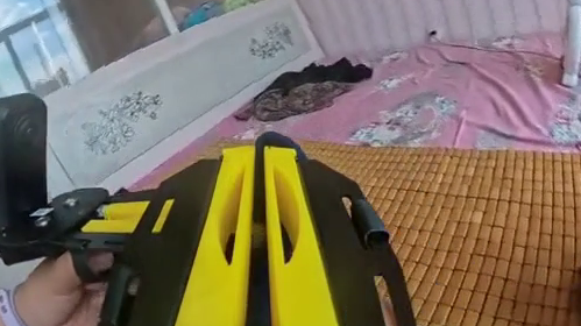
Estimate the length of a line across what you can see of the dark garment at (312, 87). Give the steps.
True size ≈ 70.1 cm
Edge pixels: (236, 113), (370, 68)
Size in the image = √((370 - 236)² + (113 - 68)²) = 141 px
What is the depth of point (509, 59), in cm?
103.4
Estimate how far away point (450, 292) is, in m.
0.43
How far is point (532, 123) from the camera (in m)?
0.68
